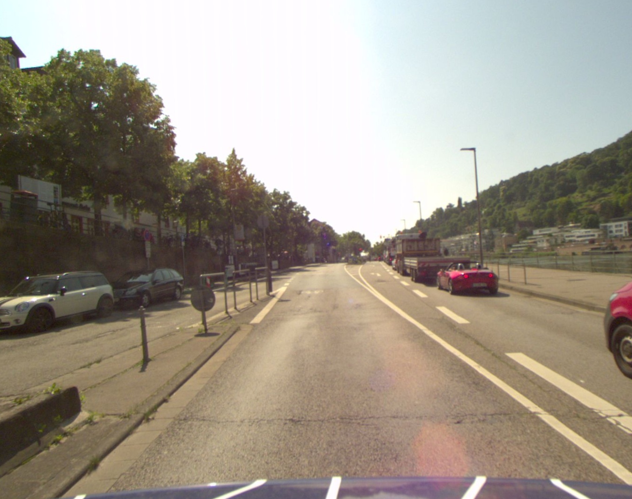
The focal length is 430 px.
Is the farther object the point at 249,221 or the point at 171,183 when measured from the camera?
the point at 249,221

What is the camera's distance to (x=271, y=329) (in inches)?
407

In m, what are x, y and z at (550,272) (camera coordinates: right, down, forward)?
(12.88, 1.27, 22.70)

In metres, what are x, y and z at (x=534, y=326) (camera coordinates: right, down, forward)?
(4.75, 1.67, 8.94)

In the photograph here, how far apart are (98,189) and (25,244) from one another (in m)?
12.5

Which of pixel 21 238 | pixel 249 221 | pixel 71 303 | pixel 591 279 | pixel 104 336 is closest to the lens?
pixel 104 336

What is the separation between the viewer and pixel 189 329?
11.5 m

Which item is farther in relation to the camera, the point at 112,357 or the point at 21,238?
the point at 21,238

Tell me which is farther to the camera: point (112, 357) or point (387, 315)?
point (387, 315)

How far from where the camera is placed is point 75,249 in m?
17.1

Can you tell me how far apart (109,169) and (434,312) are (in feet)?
58.5

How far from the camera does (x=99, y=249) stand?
18.4m

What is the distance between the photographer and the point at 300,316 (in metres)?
12.5

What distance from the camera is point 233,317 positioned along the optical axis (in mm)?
12837

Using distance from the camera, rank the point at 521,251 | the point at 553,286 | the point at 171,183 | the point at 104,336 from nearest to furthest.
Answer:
the point at 104,336
the point at 553,286
the point at 171,183
the point at 521,251

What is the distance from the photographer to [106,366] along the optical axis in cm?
781

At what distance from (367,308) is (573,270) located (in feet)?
50.2

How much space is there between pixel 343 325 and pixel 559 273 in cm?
1634

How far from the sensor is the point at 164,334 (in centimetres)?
1079

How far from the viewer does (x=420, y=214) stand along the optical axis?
47786 mm

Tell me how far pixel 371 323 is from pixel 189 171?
2298cm

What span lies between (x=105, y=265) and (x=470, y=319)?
50.6 ft

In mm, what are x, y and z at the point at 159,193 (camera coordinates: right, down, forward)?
(-8284, -2948, 23434)
